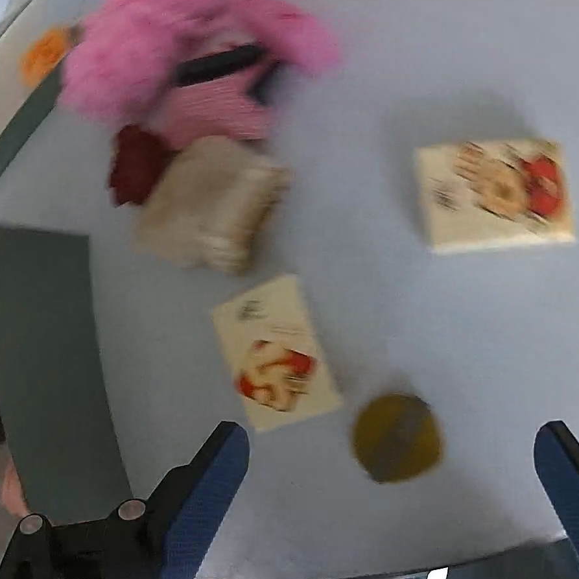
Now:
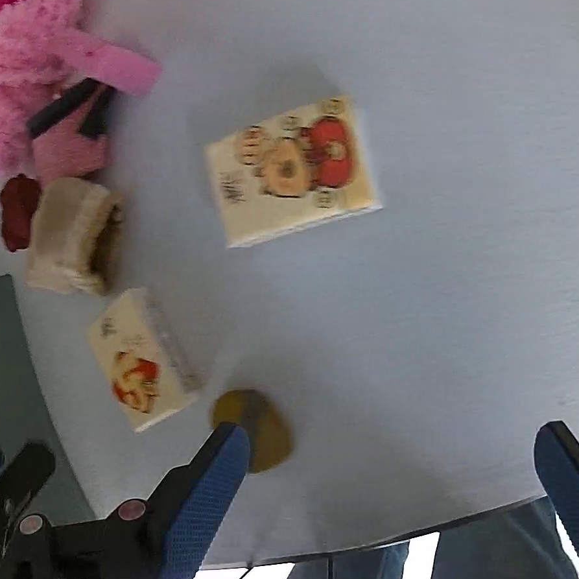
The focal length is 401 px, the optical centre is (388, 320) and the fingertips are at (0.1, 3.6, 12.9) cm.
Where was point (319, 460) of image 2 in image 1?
[459, 474]
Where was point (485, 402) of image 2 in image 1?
out of view
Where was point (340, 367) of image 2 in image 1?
[505, 383]
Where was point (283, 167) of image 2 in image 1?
[501, 189]
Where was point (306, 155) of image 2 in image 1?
[525, 185]
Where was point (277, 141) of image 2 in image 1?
[499, 166]
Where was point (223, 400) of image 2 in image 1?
[375, 406]
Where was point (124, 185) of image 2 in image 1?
[289, 164]
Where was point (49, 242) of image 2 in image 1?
[199, 201]
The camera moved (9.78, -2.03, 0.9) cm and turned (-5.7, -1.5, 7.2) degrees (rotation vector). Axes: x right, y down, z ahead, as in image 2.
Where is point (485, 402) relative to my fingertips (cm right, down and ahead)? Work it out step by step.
In image 1: out of view, so can't triangulate
Estimated depth ~ 20.1 cm
Right of the camera ~ 5.1 cm
Down from the camera ~ 4.2 cm
From the fingertips = (right, down, depth) - fingertips = (5.1, 4.2, 20.1) - (0.1, 3.6, 12.9) = (5.0, 0.6, 7.2) cm
Between the fingers? no
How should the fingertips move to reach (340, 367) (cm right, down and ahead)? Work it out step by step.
In image 1: (505, 383)
Lens distortion: small
With the camera's turn undone = (505, 383) rotated by (5.7, 1.5, -7.2) degrees = (520, 327)
Parallax in x = 520 - 340 = 180 px
Pixels from centre = 520 - 388 = 132 px
Depth = (focal length * move right - pixels from centre * move ahead) / parallax = (401 * 9.78 - 132 * 0.9) / 180 = (3921.78 - 118.8) / 180 = 3802.98 / 180 = 21.1 cm
Right of the camera = (x - centre x) * depth / focal length = (340 - 388) * 21.1 / 401 = -2.5 cm
Down from the camera = (y - centre y) * depth / focal length = (367 - 320) * 21.1 / 401 = 2.5 cm
From the fingertips = (right, down, depth) - fingertips = (-2.5, 2.5, 21.1) - (0.1, 3.6, 12.9) = (-2.6, -1.1, 8.2) cm
Between the fingers? no
